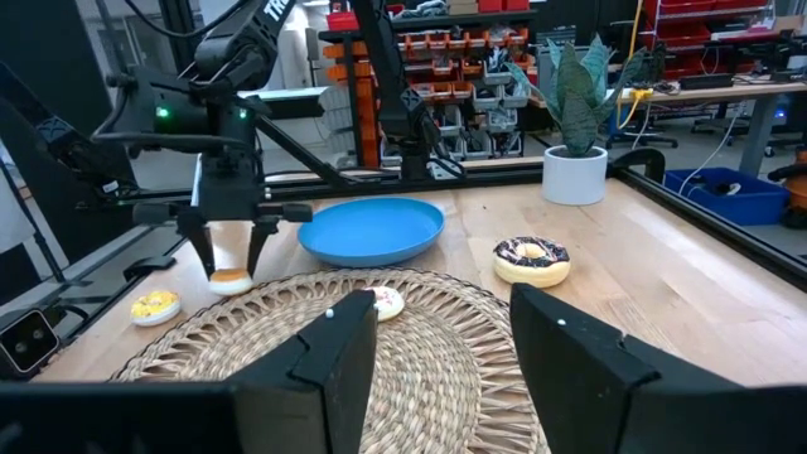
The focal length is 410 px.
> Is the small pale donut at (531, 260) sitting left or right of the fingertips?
To reach the small pale donut at (531, 260), the hand has to go right.
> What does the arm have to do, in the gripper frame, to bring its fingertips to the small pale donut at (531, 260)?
In the end effector's own frame, reaching the small pale donut at (531, 260) takes a move of 4.6 in right, 4.7 in down and 11.5 in forward.
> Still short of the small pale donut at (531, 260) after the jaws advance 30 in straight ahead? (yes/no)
no
